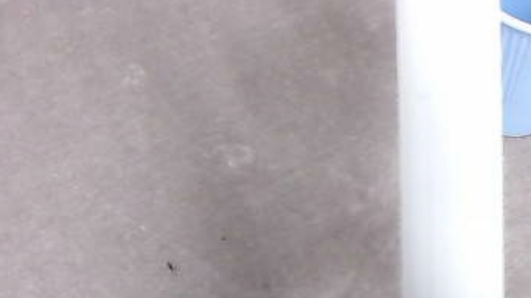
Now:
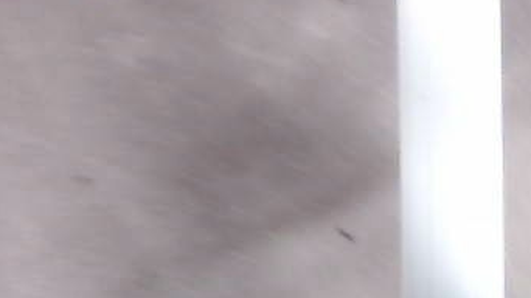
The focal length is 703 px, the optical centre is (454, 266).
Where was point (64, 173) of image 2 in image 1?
[157, 258]
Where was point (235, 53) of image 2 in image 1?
[335, 178]
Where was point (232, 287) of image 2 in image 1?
out of view
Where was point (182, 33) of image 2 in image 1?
[291, 152]
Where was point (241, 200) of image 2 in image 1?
out of view
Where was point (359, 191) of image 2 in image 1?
out of view
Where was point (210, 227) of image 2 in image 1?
out of view
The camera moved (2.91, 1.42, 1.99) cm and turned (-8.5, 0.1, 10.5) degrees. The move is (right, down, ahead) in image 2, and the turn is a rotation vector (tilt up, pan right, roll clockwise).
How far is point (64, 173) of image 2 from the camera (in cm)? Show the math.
Same point in image 1: (157, 258)
Lens distortion: small
Corrected for the turn = (157, 258) rotated by (8.5, -0.1, -10.5) degrees = (147, 209)
Parallax in x = 147 − 64 = 83 px
Pixels from centre = 147 − 454 = -307 px
Depth = (focal length × move right − pixels from centre × move ahead) / parallax = (703 × 2.91 − (-307) × 1.99) / 83 = (2045.73 − (-610.93)) / 83 = 2656.66 / 83 = 32.0 cm
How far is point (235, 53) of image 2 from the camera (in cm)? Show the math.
Same point in image 1: (335, 178)
Lens distortion: small
Corrected for the turn = (335, 178) rotated by (8.5, -0.1, -10.5) degrees = (306, 94)
Parallax in x = 306 − 235 = 71 px
Pixels from centre = 306 − 454 = -148 px
Depth = (focal length × move right − pixels from centre × move ahead) / parallax = (703 × 2.91 − (-148) × 1.99) / 71 = (2045.73 − (-294.52)) / 71 = 2340.25 / 71 = 33.0 cm
